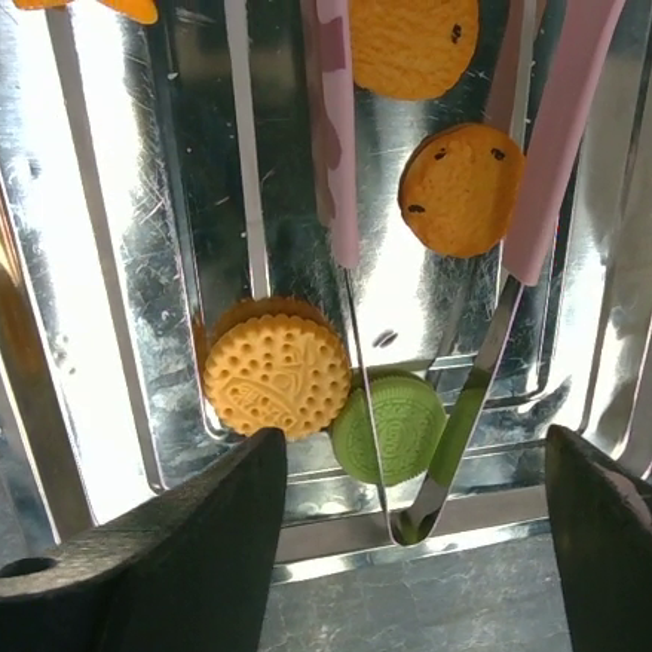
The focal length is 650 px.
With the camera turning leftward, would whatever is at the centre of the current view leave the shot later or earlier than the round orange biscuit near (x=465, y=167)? later
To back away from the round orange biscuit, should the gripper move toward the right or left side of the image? left
